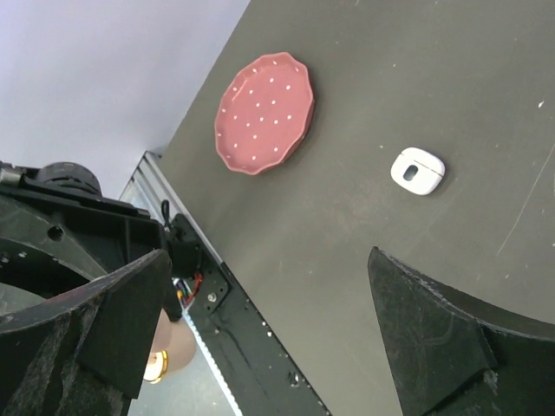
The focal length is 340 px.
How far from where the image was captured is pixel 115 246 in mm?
214

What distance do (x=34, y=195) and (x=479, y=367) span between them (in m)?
0.222

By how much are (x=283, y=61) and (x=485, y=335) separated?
526 mm

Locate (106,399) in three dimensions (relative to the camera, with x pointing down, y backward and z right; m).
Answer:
(0.052, -0.093, -0.047)

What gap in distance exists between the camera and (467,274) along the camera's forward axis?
1.122ft

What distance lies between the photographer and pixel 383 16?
45.0 centimetres

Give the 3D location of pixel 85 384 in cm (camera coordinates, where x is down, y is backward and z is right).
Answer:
(4.3, -8.3, -4.7)

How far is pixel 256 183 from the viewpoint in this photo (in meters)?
0.543

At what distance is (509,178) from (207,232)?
443 millimetres

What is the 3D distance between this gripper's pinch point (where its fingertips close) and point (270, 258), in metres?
0.354

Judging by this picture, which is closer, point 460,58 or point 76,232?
point 76,232

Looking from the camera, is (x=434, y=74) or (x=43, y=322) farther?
(x=434, y=74)

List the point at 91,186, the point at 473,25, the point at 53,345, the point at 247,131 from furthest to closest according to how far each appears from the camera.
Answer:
the point at 247,131 → the point at 473,25 → the point at 91,186 → the point at 53,345

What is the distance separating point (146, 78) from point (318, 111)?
374mm

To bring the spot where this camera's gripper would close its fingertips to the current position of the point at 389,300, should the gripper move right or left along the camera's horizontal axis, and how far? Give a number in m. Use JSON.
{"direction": "right", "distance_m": 0.044}

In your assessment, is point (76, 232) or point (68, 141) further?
point (68, 141)

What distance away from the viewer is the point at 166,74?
676mm

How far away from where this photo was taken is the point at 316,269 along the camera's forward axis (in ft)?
1.478

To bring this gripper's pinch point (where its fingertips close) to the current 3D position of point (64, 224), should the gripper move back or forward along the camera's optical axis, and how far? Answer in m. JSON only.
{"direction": "forward", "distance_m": 0.048}

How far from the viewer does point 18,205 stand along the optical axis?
180mm

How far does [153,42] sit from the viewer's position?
0.625 meters

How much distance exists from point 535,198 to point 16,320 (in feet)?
1.279

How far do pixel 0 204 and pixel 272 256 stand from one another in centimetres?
35.6

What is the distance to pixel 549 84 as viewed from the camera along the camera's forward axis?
0.326 m

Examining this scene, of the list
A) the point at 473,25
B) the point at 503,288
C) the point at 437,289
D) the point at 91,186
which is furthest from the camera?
the point at 473,25

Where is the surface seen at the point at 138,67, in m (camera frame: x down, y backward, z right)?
(-0.272, -0.637, -0.263)

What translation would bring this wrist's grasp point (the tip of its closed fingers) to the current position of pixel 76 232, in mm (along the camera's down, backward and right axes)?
(-7, -56, -119)
